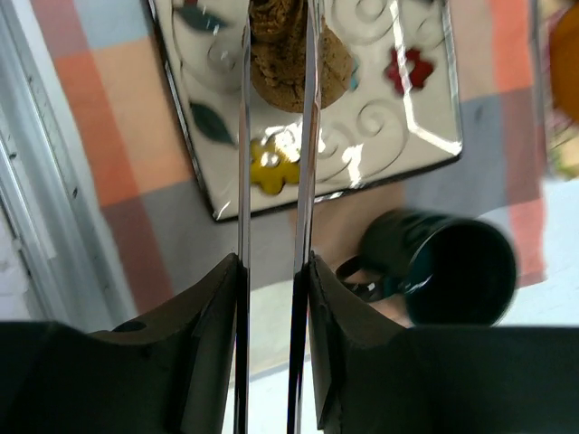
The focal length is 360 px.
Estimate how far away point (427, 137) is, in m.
0.286
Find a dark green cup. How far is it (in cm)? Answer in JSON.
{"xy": [452, 272], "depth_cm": 29.1}
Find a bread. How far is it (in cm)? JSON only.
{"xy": [332, 66], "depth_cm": 20.5}
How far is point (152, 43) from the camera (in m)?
0.247
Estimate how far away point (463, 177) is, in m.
0.314
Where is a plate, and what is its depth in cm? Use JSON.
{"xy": [398, 127], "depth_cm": 28.4}
